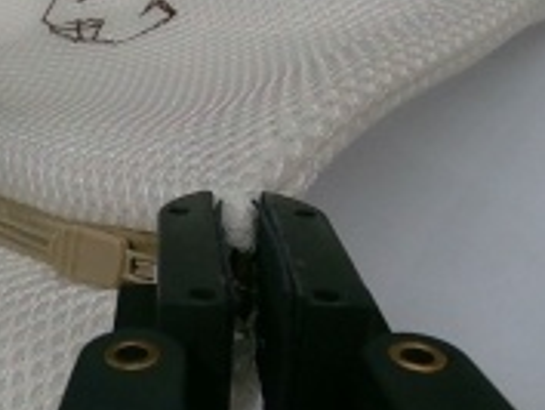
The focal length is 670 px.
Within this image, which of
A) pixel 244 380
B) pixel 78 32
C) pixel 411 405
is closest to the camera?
pixel 411 405

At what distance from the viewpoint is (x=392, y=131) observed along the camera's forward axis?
0.212 meters

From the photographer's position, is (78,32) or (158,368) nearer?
(158,368)

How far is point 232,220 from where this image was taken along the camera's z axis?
0.381 ft

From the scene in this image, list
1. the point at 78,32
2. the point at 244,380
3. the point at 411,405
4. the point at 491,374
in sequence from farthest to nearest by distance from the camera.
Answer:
1. the point at 78,32
2. the point at 491,374
3. the point at 244,380
4. the point at 411,405

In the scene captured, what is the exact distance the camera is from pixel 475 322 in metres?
0.173

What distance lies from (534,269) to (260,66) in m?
0.089

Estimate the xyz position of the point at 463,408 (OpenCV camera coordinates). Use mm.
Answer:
(17, 19, 64)

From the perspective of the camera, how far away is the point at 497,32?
0.189m

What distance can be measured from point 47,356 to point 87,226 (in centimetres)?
3.4

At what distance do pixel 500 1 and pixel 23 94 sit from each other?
140mm

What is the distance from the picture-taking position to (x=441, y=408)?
0.210 ft

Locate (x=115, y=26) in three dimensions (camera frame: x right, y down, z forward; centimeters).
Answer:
(-5.8, -6.6, 24.2)

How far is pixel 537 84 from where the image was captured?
224 millimetres

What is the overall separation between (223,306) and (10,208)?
0.301 ft

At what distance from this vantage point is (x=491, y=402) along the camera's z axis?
65 mm

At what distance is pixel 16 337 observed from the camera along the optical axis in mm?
116

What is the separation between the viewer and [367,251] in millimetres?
186

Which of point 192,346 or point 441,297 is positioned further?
point 441,297

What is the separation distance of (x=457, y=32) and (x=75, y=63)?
11.9cm

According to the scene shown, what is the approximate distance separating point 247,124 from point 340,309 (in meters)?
0.078

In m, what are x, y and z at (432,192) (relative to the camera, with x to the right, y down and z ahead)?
(0.044, -0.003, 0.198)

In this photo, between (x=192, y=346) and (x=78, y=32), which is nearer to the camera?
(x=192, y=346)
